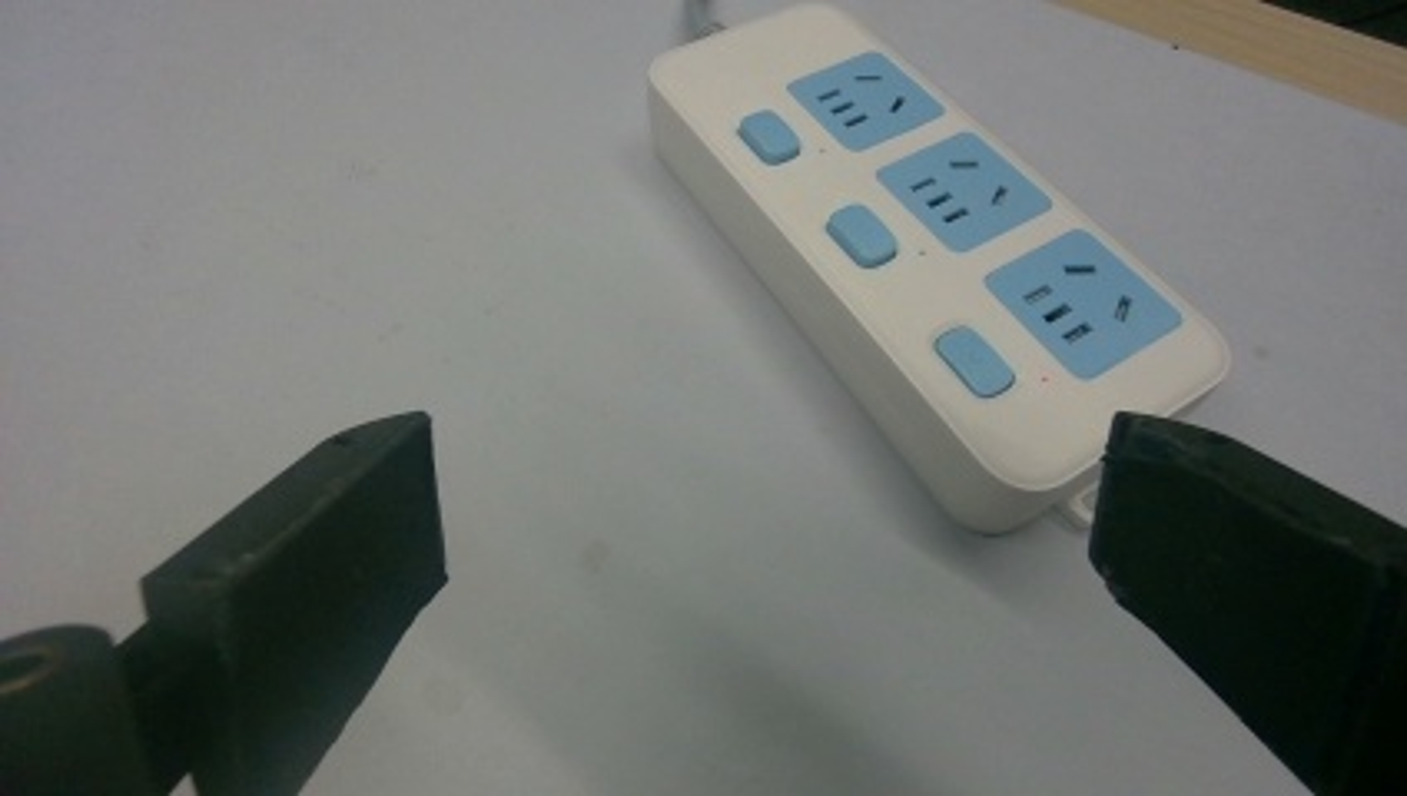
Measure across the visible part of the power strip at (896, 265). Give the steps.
True span ≈ 7.5 cm
Endpoints: (817, 351), (1004, 149)
Span in the image = √((1004 - 817)² + (351 - 149)²) = 275 px
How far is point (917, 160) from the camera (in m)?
0.192
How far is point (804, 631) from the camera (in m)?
0.159
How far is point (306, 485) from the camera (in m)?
0.073
